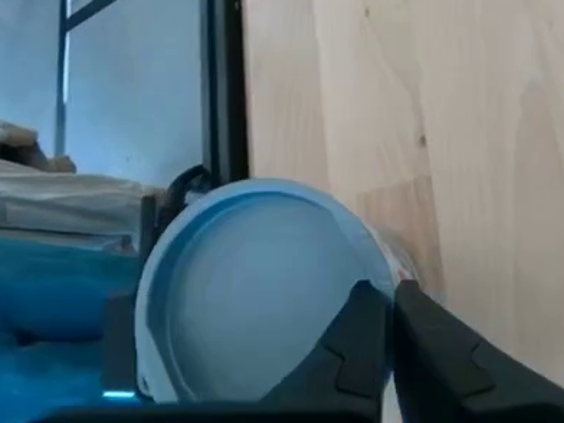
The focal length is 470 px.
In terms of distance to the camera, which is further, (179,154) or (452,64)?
(179,154)

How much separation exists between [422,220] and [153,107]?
1.56 meters

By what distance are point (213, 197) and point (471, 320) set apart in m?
0.10

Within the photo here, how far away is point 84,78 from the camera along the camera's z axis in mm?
1952

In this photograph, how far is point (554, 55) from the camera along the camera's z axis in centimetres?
15.8

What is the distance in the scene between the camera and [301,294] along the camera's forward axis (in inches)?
4.68

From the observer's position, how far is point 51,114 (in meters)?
1.97

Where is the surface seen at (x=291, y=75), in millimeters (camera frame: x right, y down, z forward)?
(6, -69, 240)

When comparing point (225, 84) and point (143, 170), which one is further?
point (143, 170)

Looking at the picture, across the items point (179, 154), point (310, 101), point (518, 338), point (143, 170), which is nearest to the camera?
point (518, 338)

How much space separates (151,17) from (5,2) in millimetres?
1161

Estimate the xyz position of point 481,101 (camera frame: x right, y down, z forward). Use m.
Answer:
(0.078, -0.043, 0.173)

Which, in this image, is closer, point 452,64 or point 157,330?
point 157,330

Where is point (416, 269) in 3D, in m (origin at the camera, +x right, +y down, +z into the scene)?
(0.054, 0.023, 0.180)

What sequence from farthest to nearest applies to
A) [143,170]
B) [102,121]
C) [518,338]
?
1. [102,121]
2. [143,170]
3. [518,338]

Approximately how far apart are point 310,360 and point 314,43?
197mm

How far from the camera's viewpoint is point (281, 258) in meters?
0.12

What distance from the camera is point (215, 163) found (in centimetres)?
25.7

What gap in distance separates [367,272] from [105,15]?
2081 mm

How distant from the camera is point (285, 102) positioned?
0.24 meters

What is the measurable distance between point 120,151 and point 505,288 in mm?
1693

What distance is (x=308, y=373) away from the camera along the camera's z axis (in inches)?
2.46

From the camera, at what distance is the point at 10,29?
7.670 ft
